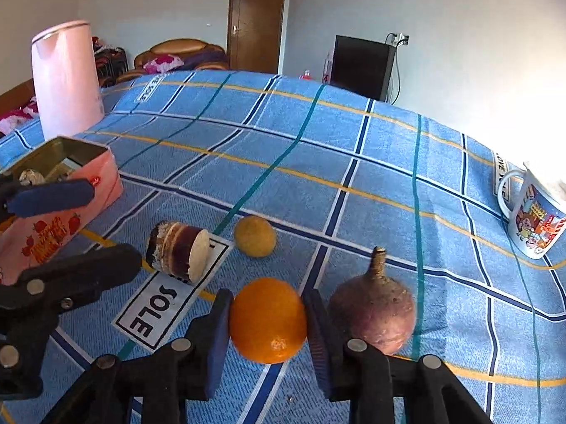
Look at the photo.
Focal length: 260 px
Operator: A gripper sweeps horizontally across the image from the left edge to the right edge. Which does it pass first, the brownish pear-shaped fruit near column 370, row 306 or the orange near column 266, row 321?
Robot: the orange
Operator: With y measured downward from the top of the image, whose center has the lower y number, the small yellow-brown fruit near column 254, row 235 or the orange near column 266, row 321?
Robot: the small yellow-brown fruit
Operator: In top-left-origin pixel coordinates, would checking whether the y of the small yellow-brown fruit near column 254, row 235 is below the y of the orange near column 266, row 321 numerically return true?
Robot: yes
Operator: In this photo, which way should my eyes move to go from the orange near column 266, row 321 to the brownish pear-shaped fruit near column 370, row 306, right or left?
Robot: right
